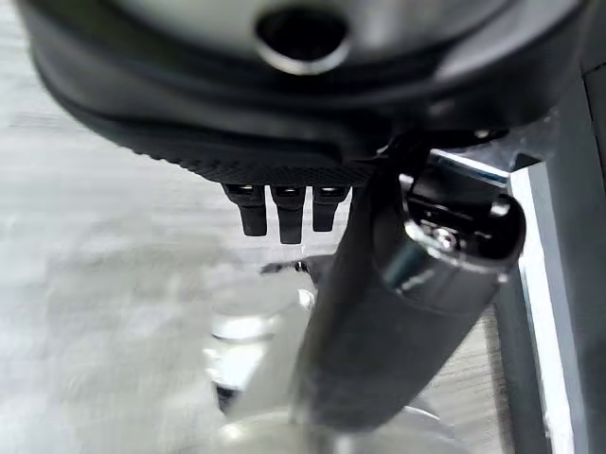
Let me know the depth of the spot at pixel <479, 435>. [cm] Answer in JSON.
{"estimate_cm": 74.9}

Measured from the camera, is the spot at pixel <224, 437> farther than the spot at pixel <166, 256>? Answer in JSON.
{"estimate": false}

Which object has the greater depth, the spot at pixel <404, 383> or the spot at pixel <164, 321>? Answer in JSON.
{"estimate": "spot at pixel <164, 321>"}

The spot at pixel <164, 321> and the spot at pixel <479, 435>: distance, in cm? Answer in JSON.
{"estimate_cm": 82.2}

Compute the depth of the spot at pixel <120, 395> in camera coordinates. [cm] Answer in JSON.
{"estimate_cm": 47.9}

